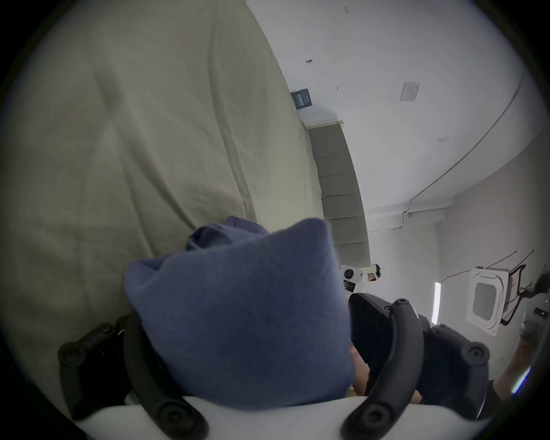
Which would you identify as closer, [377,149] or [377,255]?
[377,149]

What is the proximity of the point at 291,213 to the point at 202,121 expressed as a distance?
0.257m

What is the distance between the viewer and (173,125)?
72mm

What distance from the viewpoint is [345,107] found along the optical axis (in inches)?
40.86

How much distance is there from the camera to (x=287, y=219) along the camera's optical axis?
0.295 metres

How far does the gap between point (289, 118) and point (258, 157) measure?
0.400 metres

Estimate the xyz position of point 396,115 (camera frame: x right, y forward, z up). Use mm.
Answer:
(1109, 1015, 964)

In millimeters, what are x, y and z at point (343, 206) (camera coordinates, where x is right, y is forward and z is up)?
(443, 1005, 94)

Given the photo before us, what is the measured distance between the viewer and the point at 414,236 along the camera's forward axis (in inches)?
137.93

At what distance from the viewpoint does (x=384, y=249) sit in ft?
12.379

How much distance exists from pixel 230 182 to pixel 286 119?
419 mm

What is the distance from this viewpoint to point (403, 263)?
136.85 inches

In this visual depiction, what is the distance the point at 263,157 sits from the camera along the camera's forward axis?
0.210m

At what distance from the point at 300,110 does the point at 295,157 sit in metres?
0.926

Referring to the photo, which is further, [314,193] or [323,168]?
[323,168]

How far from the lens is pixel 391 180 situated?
7.583 feet

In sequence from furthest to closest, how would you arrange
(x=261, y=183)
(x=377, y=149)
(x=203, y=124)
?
(x=377, y=149)
(x=261, y=183)
(x=203, y=124)

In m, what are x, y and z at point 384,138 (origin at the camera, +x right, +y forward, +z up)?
(1.178, 1.358, 0.893)

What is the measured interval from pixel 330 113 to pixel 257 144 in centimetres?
130.4

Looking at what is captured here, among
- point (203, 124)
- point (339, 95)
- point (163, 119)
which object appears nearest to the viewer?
point (163, 119)

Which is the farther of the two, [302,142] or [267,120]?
[302,142]

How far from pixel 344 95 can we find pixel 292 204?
1.164 metres

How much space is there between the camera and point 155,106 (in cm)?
5.8
